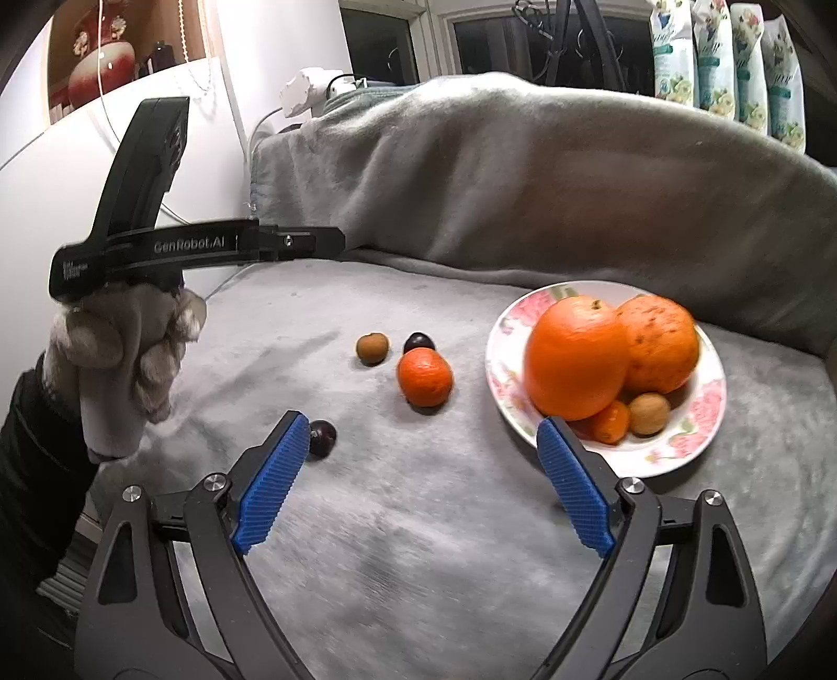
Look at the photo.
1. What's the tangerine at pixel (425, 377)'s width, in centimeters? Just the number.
3.7
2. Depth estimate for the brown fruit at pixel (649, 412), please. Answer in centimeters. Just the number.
15.2
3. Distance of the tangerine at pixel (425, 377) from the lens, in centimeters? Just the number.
20.4
